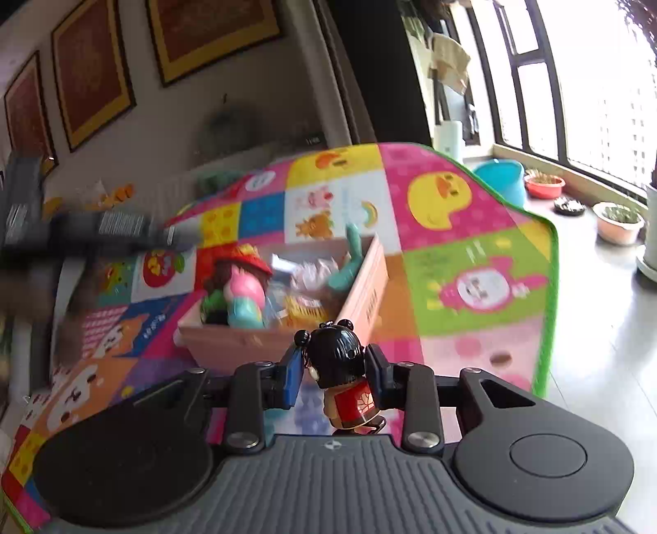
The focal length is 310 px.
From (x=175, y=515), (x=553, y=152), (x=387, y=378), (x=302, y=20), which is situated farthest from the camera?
(x=553, y=152)

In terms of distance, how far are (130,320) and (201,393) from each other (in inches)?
23.07

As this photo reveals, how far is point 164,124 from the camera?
1322mm

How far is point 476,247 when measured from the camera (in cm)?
42.3

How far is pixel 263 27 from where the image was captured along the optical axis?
1066 mm

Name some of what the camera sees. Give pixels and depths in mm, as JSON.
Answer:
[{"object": "blue tub", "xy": [498, 178], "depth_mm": 1062}, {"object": "teal toy", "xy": [349, 263], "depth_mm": 363}, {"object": "pink box", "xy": [364, 297], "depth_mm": 314}]

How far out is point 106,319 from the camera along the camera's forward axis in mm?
583

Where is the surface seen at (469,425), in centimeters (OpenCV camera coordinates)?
(3.7, 4.0, 7.0)

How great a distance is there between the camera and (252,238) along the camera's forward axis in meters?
0.574

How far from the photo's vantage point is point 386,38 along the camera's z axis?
0.838m

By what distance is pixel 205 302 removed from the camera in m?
0.342

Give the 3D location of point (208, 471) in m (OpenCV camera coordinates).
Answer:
(-0.023, 0.035, 0.045)

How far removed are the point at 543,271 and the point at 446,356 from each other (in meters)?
0.185

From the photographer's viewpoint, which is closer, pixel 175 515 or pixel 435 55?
pixel 175 515

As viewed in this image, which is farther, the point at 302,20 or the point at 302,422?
the point at 302,20

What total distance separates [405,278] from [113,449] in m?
0.402

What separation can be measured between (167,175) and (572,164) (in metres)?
2.874

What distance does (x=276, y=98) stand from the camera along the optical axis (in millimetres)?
1244
